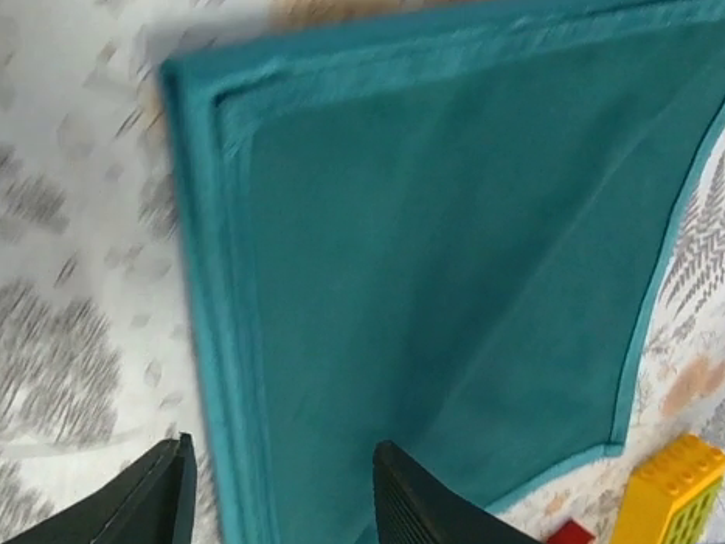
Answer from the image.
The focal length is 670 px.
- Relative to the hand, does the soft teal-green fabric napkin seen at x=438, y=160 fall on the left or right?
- Right
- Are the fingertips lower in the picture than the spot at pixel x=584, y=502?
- No
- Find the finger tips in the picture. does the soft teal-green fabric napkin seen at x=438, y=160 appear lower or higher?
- Higher
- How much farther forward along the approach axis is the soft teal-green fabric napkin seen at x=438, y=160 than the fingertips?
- 9.9 centimetres
